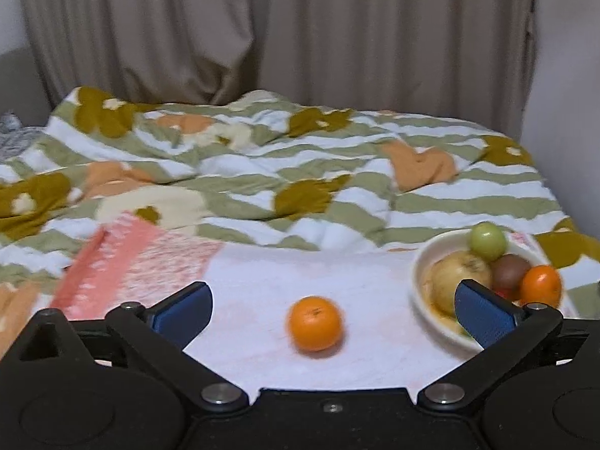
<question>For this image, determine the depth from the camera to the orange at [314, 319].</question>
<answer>14.1 inches</answer>
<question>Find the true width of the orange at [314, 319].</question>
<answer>2.1 inches</answer>
